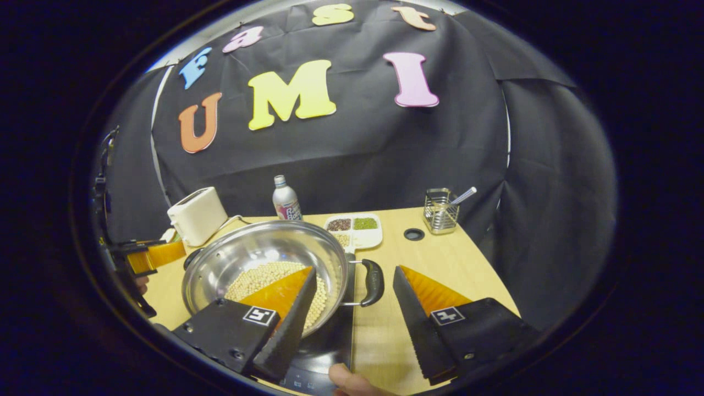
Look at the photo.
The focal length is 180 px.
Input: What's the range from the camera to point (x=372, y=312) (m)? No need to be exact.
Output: 0.24 meters
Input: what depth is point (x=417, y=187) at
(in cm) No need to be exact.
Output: 67 centimeters
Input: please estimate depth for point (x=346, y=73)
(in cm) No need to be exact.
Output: 50 centimeters
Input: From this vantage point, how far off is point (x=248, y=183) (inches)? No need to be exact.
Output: 27 inches
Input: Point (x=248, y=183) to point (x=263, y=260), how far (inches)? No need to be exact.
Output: 21 inches
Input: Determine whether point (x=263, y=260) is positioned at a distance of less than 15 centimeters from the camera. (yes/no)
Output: No
